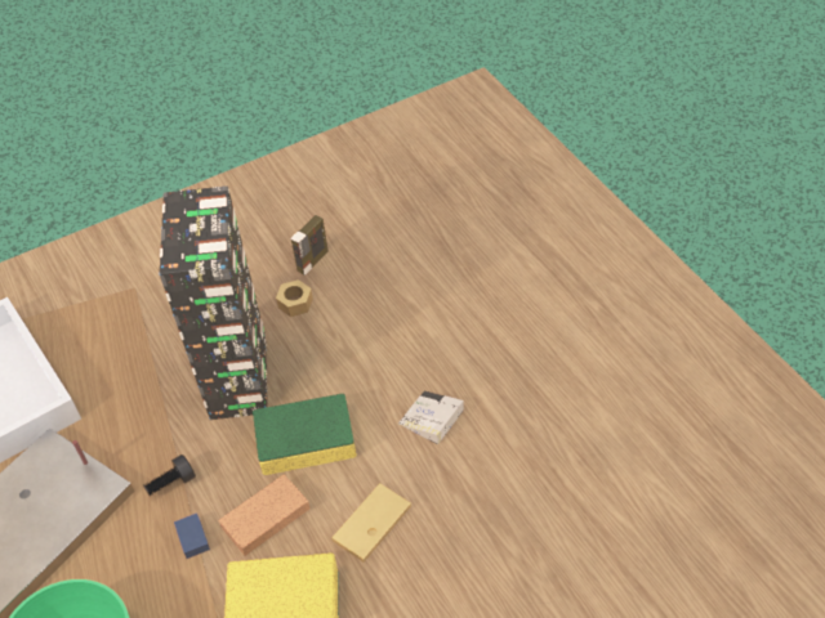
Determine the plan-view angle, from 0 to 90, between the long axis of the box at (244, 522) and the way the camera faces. around 54°
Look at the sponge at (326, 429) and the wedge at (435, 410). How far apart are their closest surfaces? around 5.3 centimeters
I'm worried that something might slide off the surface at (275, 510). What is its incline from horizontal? around 0°
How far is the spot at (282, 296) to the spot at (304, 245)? around 7.1 centimeters
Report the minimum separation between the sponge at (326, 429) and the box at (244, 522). around 1.3 centimeters
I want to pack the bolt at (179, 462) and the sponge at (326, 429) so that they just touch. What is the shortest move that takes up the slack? around 7.0 centimeters
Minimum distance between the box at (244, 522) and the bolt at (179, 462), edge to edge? around 6.4 centimeters
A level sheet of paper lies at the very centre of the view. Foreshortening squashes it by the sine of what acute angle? around 50°
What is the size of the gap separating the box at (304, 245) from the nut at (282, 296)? around 2.5 centimeters
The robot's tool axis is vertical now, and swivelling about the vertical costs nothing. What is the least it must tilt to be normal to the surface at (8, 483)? around 0°
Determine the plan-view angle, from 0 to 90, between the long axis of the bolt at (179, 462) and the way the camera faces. around 58°
